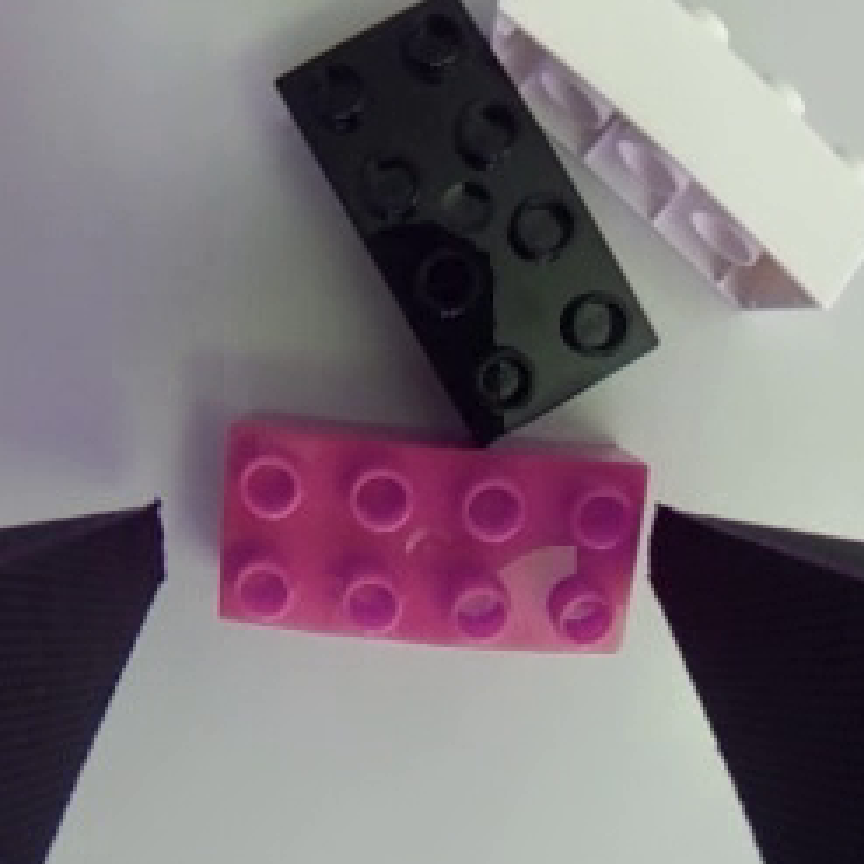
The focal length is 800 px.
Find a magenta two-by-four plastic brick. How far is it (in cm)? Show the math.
Location: (397, 540)
Edge pixels: (227, 520), (634, 557)
Span in pixels = √((634 - 227)² + (557 - 520)²) = 409 px
True span ≈ 6.1 cm
Depth = focal length × true span / span in pixels = 800 × 6.1 / 409 = 11.9 cm
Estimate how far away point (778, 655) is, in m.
0.075
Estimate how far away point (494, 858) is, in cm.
13.4
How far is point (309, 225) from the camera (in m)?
0.134
